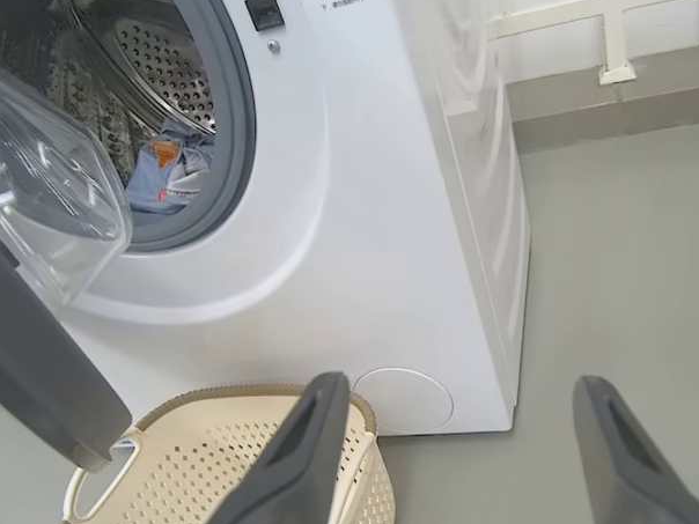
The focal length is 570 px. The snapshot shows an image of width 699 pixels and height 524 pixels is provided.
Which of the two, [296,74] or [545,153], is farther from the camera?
[545,153]

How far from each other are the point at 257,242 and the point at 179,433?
9.46 inches

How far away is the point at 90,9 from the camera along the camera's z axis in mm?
736

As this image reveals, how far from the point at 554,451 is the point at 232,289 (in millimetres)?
345

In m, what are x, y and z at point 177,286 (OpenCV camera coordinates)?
(-0.161, 0.025, 0.571)

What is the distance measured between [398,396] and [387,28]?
0.338 metres

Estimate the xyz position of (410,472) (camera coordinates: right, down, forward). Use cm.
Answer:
(6.2, 21.6, 56.4)

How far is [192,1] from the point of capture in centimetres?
40.5

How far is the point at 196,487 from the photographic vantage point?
2.052 feet

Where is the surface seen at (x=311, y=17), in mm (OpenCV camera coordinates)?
(-22, -153, 372)

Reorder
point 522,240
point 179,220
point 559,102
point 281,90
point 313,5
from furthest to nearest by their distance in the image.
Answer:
1. point 559,102
2. point 522,240
3. point 179,220
4. point 281,90
5. point 313,5

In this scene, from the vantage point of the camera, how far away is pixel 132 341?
24.22 inches

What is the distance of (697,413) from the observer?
487mm

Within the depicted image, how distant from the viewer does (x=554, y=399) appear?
0.571 meters

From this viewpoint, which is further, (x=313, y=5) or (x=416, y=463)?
(x=416, y=463)

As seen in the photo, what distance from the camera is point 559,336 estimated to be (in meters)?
0.650

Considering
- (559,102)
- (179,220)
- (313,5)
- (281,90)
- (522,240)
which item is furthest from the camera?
(559,102)

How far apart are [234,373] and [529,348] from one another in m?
0.334

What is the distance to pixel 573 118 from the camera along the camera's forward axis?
1.048 metres

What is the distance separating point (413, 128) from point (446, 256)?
10.5cm

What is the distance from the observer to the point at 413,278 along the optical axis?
0.464 metres

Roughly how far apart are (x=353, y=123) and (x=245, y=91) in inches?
3.46

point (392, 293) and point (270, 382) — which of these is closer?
point (392, 293)
